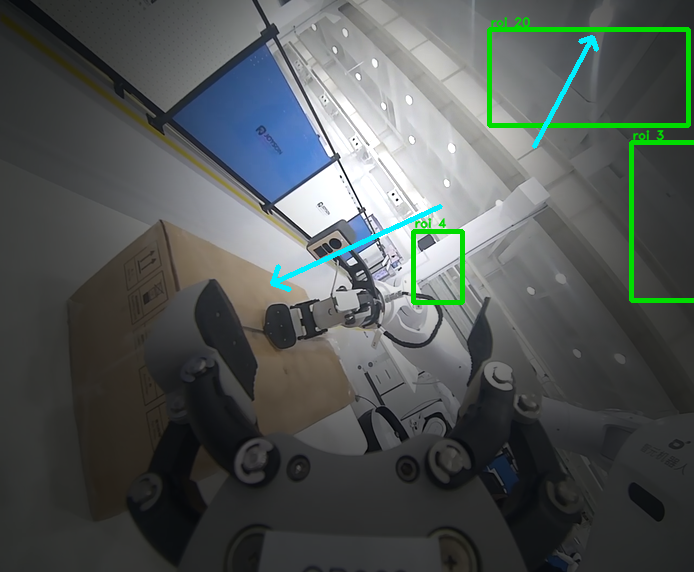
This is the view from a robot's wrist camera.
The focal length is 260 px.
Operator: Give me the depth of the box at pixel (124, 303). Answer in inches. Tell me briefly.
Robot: Somewhere near 9.7 inches.
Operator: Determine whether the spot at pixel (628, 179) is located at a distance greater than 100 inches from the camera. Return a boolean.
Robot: true
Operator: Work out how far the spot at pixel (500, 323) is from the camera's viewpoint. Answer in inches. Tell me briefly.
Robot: 3.7 inches from the camera.
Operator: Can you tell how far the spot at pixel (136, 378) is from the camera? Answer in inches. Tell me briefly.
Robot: Around 8.5 inches.
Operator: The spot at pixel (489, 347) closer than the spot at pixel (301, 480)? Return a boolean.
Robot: false
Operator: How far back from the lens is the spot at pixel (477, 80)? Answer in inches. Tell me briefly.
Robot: 296.2 inches or so.
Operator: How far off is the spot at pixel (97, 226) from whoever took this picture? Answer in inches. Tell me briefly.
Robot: Close to 14.5 inches.
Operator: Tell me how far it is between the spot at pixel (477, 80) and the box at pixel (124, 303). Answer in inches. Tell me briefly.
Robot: approx 409.1 inches
